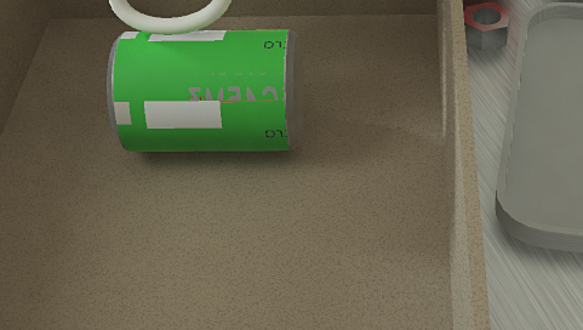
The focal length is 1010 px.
closest to lens, the nut seen at 486,26 or the can seen at 206,91: the can
pixel 93,118 depth estimate: 68.0 cm
far object pixel 63,67 vs pixel 80,222: pixel 63,67
measured depth of pixel 342,132: 65.0 cm
d(the nut seen at 486,26, the can seen at 206,91): 22.0 cm
